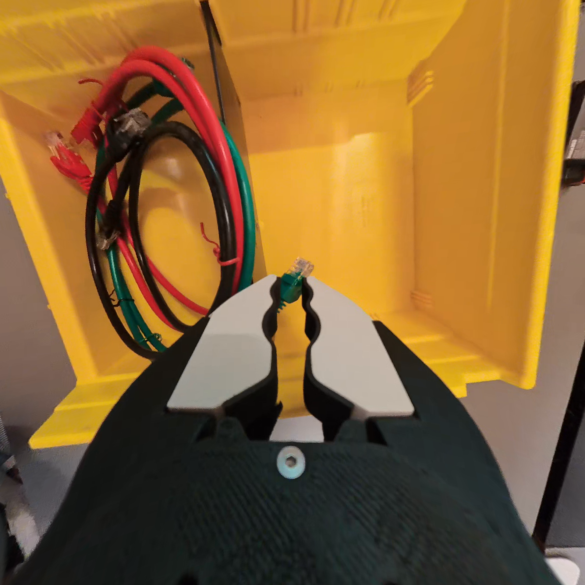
Input: Let me know the depth of point [280, 239].
Output: Roughly 21.0 centimetres.
Input: Let me know the depth of the yellow bin near [459, 221].
Output: Roughly 16.0 centimetres.
Input: Let me know the depth of the black divider near [218, 79].
Output: Roughly 12.2 centimetres.
Input: Let me know the depth of point [540, 317].
Output: Roughly 12.1 centimetres.
Input: Let me know the depth of point [262, 340].
Output: Roughly 8.5 centimetres.
Input: Let me know the depth of point [115, 281].
Output: Roughly 19.9 centimetres.
